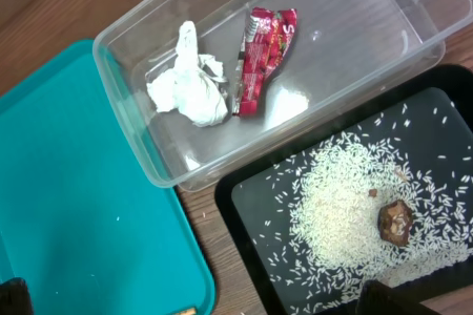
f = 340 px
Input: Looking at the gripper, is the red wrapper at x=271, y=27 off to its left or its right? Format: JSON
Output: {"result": "right"}
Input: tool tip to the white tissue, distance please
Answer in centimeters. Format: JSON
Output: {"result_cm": 32.4}
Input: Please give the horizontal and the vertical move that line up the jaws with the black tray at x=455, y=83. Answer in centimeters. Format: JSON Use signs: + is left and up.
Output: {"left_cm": -25.5, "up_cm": 1.3}
